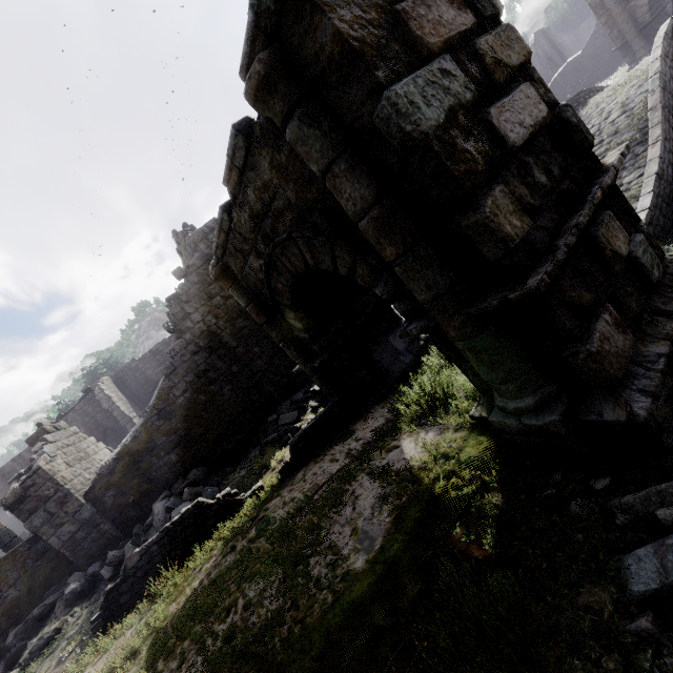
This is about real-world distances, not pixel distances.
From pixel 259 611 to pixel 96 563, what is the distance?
360 inches

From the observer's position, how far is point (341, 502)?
5348 mm

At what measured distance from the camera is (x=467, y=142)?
10.7ft

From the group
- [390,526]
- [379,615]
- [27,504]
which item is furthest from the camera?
[27,504]

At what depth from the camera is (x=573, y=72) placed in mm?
32844

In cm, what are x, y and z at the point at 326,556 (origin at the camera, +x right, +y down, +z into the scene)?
(-13, 296, 452)

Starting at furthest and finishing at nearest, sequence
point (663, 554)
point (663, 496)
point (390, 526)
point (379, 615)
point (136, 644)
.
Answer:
1. point (136, 644)
2. point (390, 526)
3. point (379, 615)
4. point (663, 496)
5. point (663, 554)

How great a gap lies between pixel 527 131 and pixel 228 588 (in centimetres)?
740

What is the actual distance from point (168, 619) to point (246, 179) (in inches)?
285

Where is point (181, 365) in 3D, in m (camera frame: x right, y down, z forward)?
(-5.78, 1.08, 12.53)

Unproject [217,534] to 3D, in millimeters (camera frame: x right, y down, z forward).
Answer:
(-2477, 4114, 6984)

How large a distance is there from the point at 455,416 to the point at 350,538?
2622mm

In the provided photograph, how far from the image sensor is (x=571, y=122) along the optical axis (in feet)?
13.4

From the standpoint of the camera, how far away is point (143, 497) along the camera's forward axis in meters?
11.6

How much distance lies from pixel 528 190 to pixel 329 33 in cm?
249

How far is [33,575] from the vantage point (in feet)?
33.7

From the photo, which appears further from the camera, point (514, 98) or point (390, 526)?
point (390, 526)

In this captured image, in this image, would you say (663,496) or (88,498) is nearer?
(663,496)

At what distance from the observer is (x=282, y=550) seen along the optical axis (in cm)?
510

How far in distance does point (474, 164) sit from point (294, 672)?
17.5ft

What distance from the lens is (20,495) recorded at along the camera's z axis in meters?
10.1

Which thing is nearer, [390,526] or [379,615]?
[379,615]

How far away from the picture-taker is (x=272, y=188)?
509 cm
